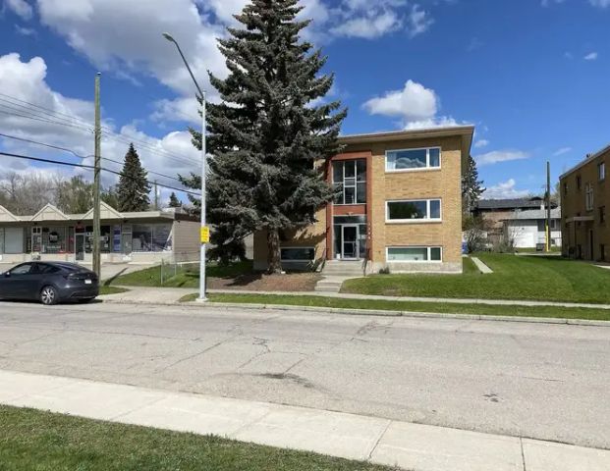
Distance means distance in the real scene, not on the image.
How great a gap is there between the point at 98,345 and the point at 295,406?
5.35m

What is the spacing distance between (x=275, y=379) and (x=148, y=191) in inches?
2952

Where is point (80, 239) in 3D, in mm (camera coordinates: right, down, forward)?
(-16250, 319, 37500)

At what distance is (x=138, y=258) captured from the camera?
34719mm

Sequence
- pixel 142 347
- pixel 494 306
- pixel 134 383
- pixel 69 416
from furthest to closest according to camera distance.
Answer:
pixel 494 306 > pixel 142 347 > pixel 134 383 > pixel 69 416

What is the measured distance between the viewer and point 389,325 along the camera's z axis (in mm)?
13062

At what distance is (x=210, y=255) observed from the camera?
24047 mm

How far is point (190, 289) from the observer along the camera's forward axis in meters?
22.1

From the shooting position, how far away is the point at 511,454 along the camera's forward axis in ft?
14.9

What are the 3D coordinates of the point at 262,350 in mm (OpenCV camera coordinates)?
(-760, 2078, 9344)

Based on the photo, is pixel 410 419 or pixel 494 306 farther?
pixel 494 306

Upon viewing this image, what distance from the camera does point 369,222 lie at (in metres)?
25.5

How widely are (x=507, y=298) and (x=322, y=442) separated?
14644 millimetres

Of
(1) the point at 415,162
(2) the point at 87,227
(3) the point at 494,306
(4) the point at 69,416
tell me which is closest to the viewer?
(4) the point at 69,416

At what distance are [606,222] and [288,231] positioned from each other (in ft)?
64.3

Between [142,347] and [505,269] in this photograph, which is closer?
[142,347]

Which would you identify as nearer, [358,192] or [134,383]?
[134,383]

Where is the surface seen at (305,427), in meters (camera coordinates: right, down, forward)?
(0.01, 1.91, 5.16)

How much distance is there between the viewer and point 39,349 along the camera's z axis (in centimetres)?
941

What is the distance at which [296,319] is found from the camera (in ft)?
45.8

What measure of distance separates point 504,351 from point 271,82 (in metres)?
16.5

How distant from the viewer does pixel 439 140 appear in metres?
24.7

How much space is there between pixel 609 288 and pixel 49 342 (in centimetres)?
1758
